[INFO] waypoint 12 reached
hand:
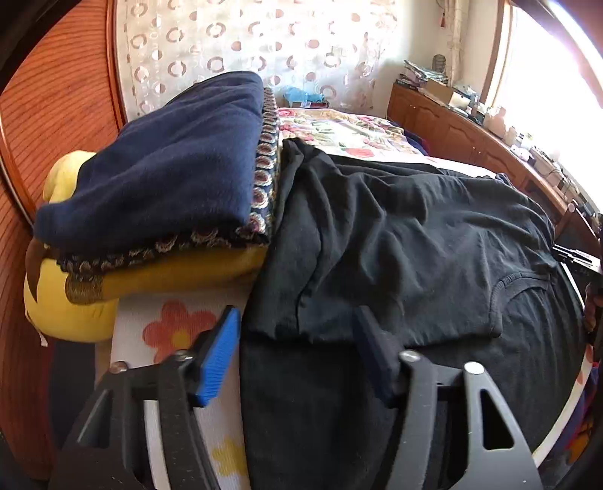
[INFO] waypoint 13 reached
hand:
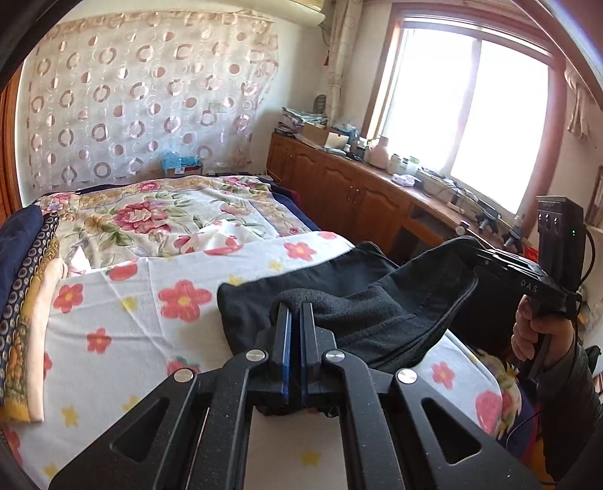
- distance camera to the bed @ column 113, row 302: 21 centimetres
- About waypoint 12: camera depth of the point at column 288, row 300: 13 centimetres
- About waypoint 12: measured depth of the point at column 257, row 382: 11 centimetres
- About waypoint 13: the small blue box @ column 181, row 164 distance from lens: 155 centimetres
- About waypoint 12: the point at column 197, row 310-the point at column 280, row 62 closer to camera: the point at column 197, row 310
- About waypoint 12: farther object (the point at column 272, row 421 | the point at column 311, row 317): the point at column 311, row 317
